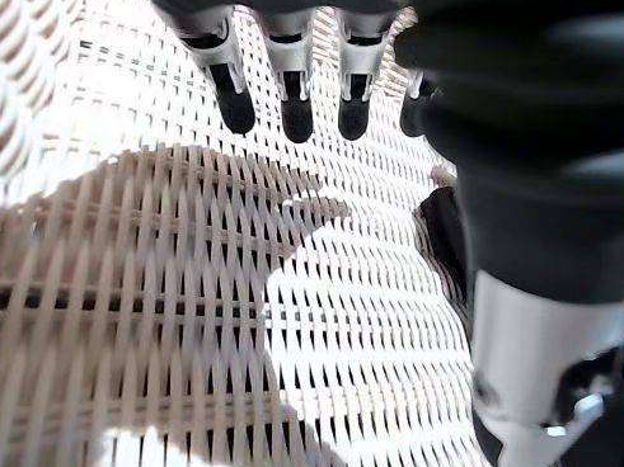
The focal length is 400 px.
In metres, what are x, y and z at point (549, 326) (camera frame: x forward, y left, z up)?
(0.065, -0.038, -0.015)

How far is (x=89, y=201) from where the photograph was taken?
0.13 metres

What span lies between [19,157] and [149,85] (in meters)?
0.07

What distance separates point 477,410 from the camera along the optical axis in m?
0.08

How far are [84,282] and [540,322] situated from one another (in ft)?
0.38

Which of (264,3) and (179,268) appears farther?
(179,268)

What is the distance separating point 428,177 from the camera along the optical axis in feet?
0.96

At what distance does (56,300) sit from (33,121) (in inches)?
2.31

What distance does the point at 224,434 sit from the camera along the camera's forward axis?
0.12 metres

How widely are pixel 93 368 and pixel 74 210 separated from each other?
0.169ft

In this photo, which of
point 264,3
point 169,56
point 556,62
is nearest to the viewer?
point 556,62

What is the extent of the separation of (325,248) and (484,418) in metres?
0.12

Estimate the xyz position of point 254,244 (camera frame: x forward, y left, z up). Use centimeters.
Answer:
(17.0, 2.5, -0.5)

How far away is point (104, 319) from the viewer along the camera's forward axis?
0.11 meters

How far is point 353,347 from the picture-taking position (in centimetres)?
17.5

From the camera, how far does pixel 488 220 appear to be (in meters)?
0.06

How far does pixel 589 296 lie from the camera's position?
6.1cm

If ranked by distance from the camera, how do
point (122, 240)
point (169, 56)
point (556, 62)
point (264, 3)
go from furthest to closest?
point (169, 56) > point (122, 240) > point (264, 3) > point (556, 62)

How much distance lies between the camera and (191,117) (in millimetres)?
185

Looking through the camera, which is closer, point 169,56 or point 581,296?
point 581,296

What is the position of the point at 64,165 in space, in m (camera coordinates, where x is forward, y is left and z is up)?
(0.132, 0.083, 0.023)
